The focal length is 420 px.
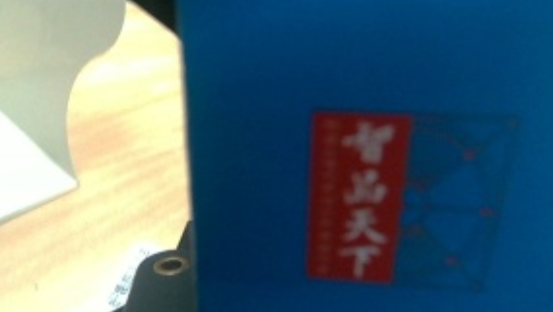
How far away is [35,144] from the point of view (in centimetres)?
31.5

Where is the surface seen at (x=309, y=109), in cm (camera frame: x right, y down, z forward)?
(0.3, -0.5, 4.4)

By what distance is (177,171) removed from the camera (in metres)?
0.376

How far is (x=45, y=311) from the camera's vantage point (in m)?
0.232

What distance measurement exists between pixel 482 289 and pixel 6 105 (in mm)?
359

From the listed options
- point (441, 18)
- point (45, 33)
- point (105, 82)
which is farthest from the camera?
point (105, 82)

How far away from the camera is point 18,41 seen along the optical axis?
28.9cm

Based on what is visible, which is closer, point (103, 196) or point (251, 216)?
point (251, 216)

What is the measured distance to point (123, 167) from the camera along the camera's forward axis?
348 mm

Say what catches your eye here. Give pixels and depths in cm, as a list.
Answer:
- white bookend plate [2,88]: 31.3 cm

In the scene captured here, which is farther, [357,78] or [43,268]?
[43,268]

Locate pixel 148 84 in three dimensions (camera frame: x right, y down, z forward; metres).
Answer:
(-0.140, -0.078, 0.459)

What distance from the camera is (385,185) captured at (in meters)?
0.045

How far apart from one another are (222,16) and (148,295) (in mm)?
55

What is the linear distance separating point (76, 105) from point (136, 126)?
5.5 cm

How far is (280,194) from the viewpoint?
47mm

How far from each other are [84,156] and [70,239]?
0.276 ft

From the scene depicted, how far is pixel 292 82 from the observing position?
0.043 m
